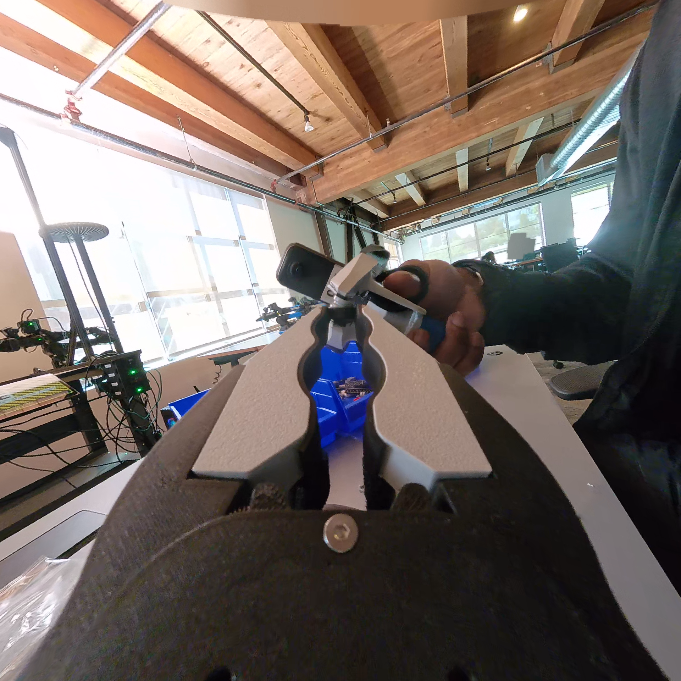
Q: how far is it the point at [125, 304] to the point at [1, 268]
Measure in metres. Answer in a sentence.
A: In the real scene, the point at [125, 304] and the point at [1, 268] are separated by 0.779 metres, point to point.
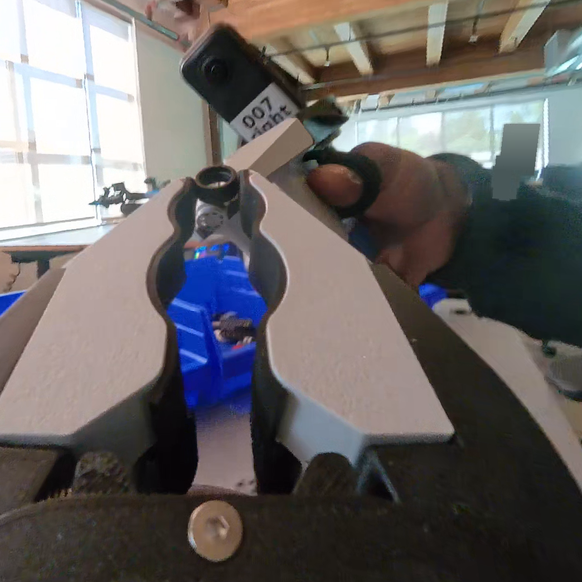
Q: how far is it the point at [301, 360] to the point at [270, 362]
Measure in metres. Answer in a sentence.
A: In the real scene, the point at [301, 360] and the point at [270, 362] are separated by 0.005 metres, point to point.
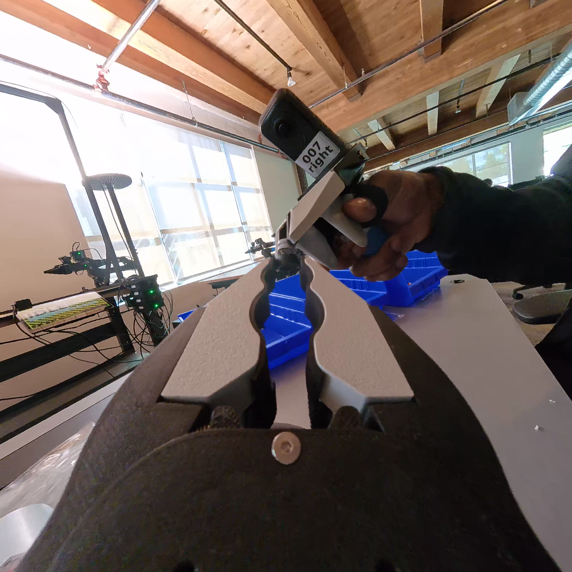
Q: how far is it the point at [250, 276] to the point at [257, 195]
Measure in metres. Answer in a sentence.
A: In the real scene, the point at [250, 276] and the point at [257, 195] are separated by 4.810 metres, point to point.
